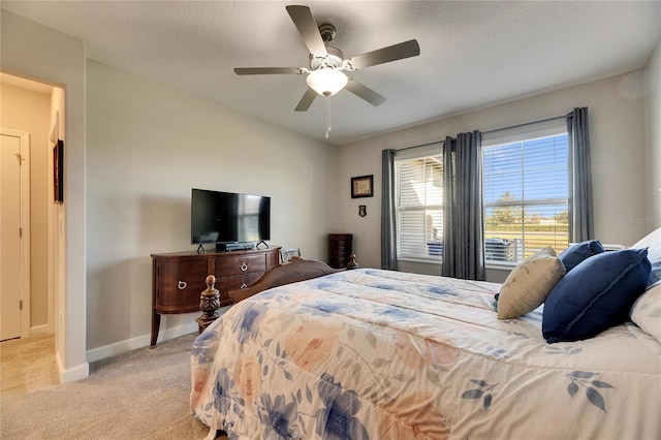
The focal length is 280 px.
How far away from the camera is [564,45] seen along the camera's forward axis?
223 centimetres

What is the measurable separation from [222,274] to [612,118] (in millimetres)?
4109

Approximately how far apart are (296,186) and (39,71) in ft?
9.38

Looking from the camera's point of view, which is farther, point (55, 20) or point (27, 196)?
point (27, 196)

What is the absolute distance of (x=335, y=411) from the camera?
1017 millimetres

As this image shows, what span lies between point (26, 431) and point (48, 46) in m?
2.50

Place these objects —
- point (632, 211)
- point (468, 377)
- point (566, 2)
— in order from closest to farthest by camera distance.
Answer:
1. point (468, 377)
2. point (566, 2)
3. point (632, 211)

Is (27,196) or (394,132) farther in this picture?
(394,132)

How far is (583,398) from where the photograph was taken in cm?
71

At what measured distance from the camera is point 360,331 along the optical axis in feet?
3.66

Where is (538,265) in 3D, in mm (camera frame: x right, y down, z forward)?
(910, 201, 1225)

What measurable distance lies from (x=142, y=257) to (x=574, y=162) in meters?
4.46

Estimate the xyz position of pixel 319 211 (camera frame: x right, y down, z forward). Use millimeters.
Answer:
(-182, -148, 4707)

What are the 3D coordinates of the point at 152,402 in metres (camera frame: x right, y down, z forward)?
(-1.19, 1.22, 1.87)

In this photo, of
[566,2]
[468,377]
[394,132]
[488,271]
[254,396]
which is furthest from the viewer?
[394,132]

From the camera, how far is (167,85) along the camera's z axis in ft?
9.57

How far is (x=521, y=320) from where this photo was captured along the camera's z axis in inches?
47.3

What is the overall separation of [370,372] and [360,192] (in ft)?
12.7

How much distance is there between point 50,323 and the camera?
3012mm

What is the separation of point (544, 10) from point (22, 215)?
4.92 metres

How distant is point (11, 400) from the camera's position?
6.15 feet

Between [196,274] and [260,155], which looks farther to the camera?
[260,155]

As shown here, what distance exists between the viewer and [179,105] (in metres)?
3.04
